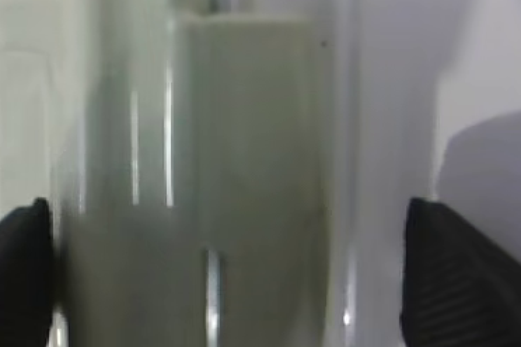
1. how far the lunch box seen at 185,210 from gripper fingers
about 25 millimetres
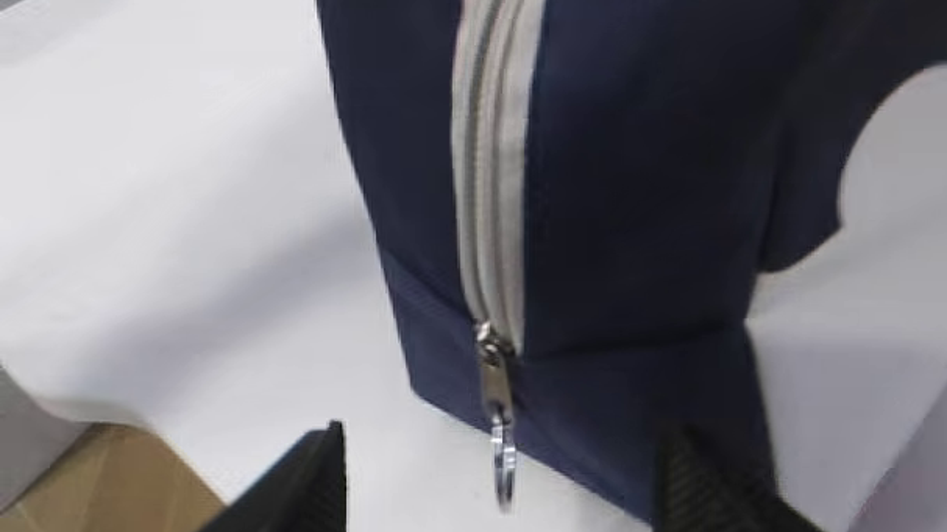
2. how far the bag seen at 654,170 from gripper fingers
about 59 millimetres
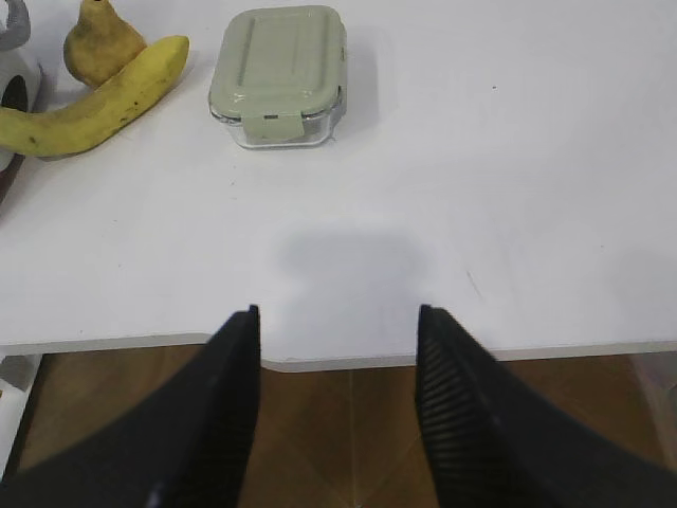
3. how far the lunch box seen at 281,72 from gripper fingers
about 316 millimetres
